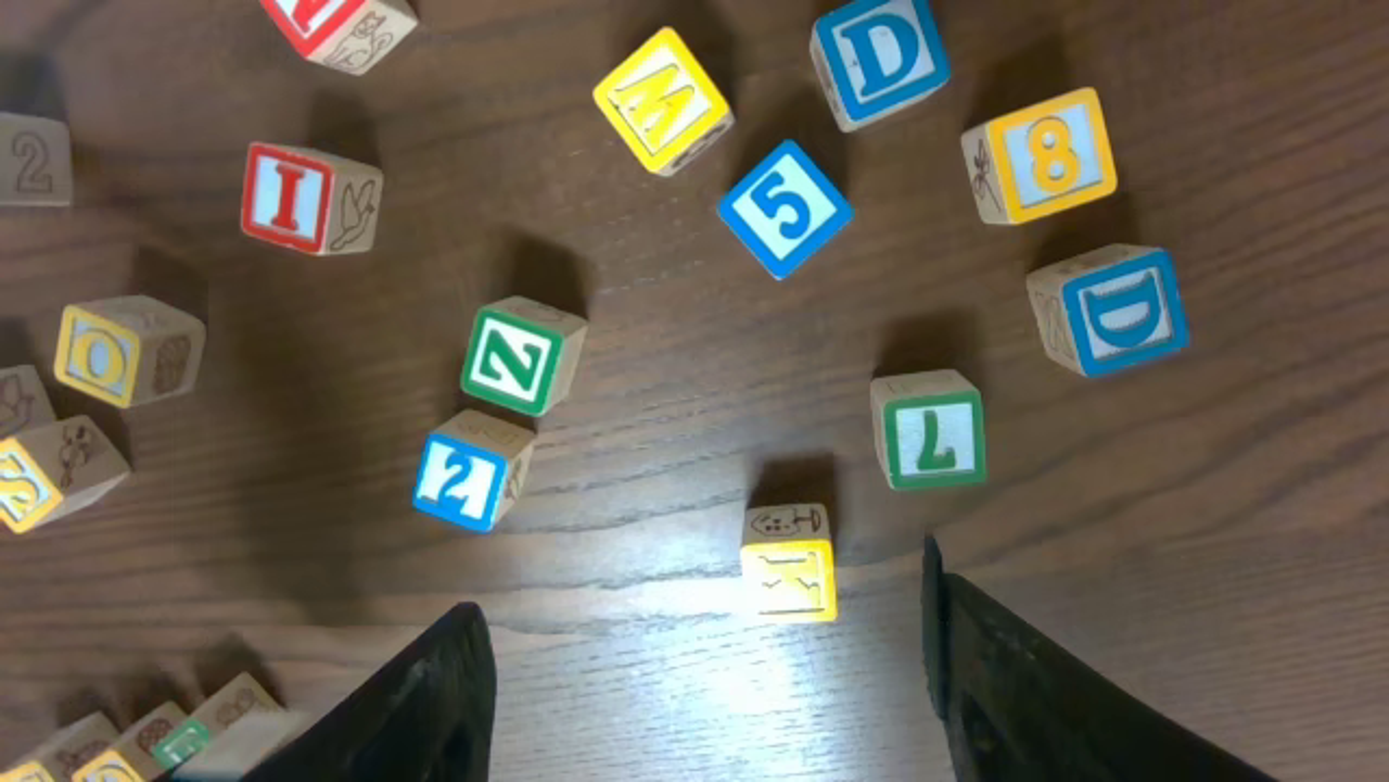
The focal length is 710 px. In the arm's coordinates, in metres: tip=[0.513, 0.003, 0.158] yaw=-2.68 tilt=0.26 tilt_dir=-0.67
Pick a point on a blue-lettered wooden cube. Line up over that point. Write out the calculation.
Blue-lettered wooden cube: pixel (784, 209)
Spot straight below the gripper: (741, 401)
Offset right in the picture: about 0.013 m
Offset up in the picture: about 0.065 m
Picture right, in the arm's axes = (cos(yaw), sin(yaw)) = (cos(-2.68), sin(-2.68)) = (-0.895, -0.445)
Picture up, in the arm's axes = (-sin(yaw), cos(yaw)) = (0.445, -0.895)
Move = offset right * picture right + offset up * picture up = 0.013 * (-0.895, -0.445) + 0.065 * (0.445, -0.895) = (0.017, -0.064) m
Goal = tip + move = (0.513, 0.003) + (0.017, -0.064) = (0.530, -0.061) m
Distance to move = sqrt(0.017^2 + (-0.064)^2) = 0.066 m
Lined up to begin with (within 0.02 m)? 0.066 >= 0.02, so no
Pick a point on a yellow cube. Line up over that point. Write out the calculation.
Yellow cube: pixel (1038, 155)
Spot straight below the gripper: (741, 401)
Offset right in the picture: about 0.082 m
Offset up in the picture: about 0.080 m
Picture right, in the arm's axes = (cos(yaw), sin(yaw)) = (cos(-2.68), sin(-2.68)) = (-0.895, -0.445)
Picture up, in the arm's axes = (-sin(yaw), cos(yaw)) = (0.445, -0.895)
Move = offset right * picture right + offset up * picture up = 0.082 * (-0.895, -0.445) + 0.080 * (0.445, -0.895) = (-0.038, -0.108) m
Goal = tip + move = (0.513, 0.003) + (-0.038, -0.108) = (0.475, -0.105) m
Distance to move = sqrt((-0.038)^2 + (-0.108)^2) = 0.114 m
Lined up to begin with (within 0.02 m)? 0.114 >= 0.02, so no
